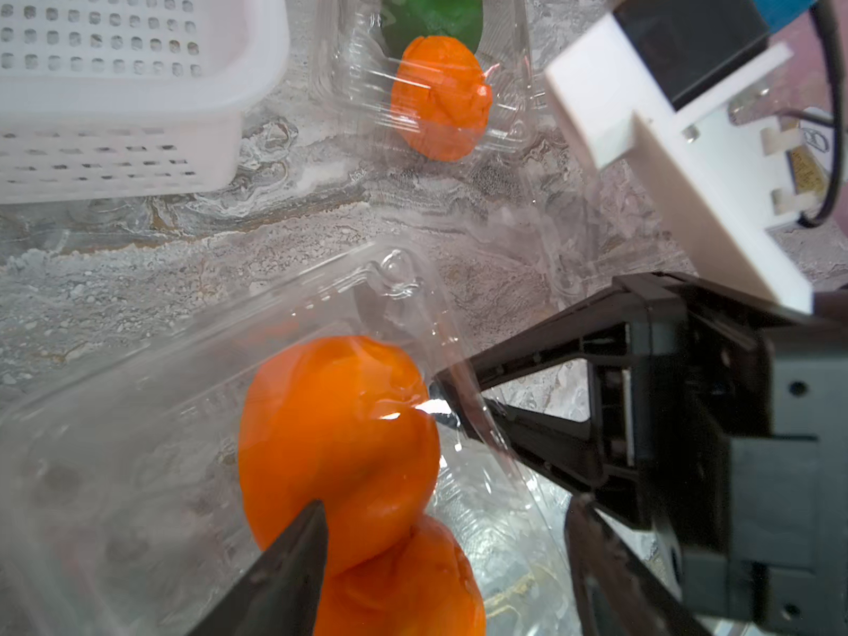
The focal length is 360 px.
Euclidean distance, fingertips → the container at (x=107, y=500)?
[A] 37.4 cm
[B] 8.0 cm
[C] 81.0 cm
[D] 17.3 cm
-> D
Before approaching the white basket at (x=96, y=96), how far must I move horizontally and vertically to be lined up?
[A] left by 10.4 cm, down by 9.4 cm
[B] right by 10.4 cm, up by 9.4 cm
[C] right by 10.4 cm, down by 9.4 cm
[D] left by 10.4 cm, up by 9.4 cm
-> D
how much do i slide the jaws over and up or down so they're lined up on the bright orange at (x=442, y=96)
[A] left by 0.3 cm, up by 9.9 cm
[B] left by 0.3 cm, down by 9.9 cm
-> A
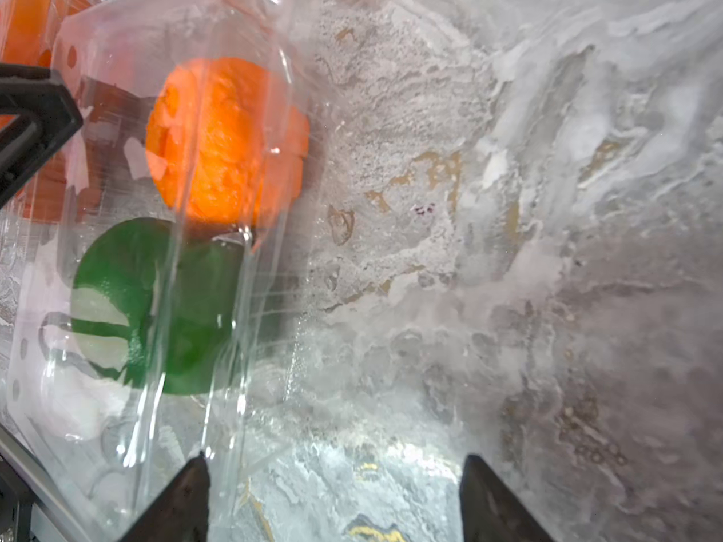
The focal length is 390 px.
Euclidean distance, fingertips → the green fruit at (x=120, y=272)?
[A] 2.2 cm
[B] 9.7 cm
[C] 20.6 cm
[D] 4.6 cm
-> B
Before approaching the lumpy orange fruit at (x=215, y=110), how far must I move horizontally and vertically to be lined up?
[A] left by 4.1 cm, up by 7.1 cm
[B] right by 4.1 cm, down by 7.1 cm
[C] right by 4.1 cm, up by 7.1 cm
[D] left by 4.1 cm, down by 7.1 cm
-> A
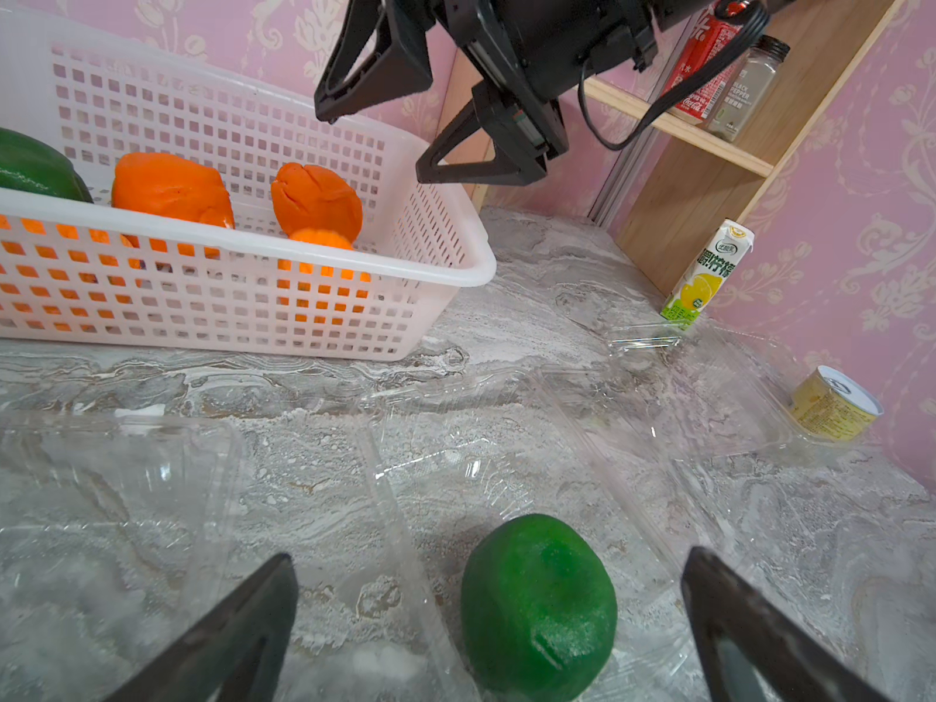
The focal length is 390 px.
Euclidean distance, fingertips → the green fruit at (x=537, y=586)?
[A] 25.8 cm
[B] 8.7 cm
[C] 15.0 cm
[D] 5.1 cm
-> B
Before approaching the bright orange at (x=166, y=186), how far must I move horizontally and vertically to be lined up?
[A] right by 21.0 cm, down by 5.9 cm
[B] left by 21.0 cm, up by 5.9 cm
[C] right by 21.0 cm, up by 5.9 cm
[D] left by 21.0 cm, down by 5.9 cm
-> B
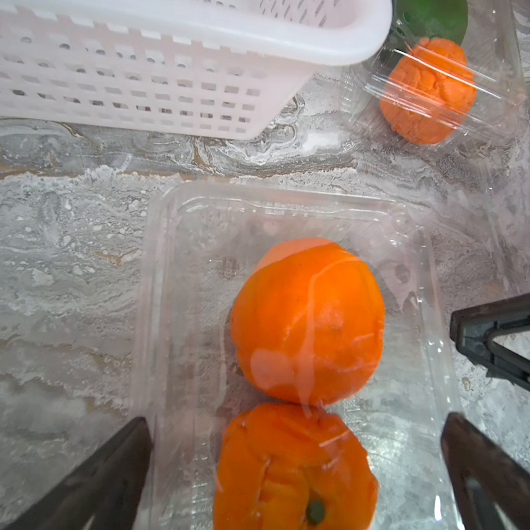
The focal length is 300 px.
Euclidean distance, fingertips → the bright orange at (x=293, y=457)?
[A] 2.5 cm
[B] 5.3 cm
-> A
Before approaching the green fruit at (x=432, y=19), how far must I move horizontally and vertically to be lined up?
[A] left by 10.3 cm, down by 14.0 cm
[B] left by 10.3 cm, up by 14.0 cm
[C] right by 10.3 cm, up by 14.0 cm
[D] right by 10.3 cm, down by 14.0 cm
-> C
